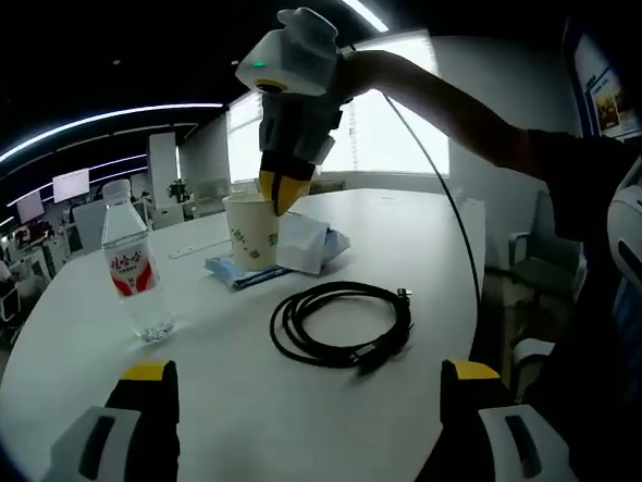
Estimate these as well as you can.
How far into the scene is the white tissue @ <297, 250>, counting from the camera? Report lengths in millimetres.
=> 364
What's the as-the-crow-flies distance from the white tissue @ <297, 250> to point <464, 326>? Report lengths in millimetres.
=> 264
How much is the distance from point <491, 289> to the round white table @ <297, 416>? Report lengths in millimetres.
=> 2109
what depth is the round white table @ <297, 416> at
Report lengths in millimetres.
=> 124
